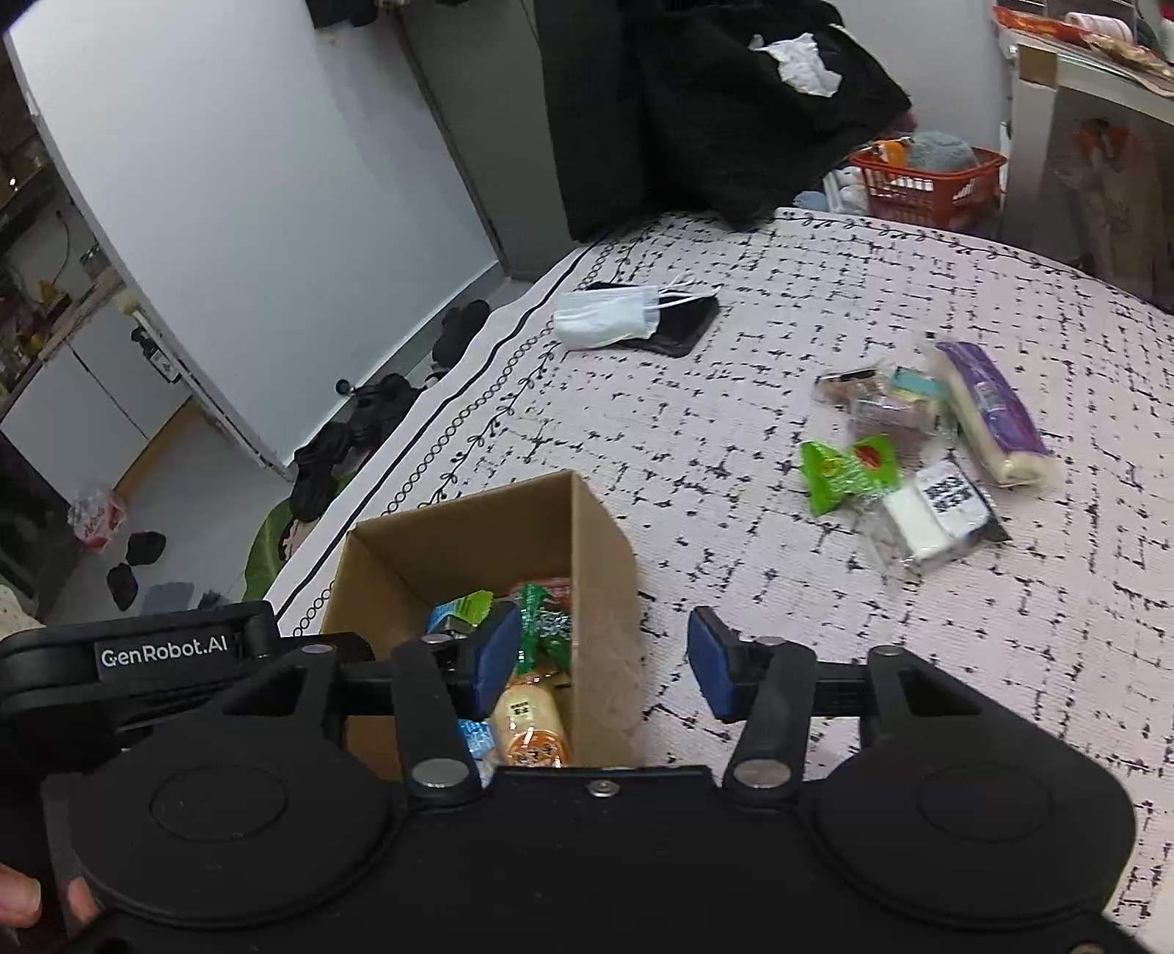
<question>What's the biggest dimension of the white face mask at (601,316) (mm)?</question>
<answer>95</answer>
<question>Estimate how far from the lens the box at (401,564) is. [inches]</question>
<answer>13</answer>
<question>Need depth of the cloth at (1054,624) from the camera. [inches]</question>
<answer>9</answer>
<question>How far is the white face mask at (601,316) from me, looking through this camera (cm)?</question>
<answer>47</answer>
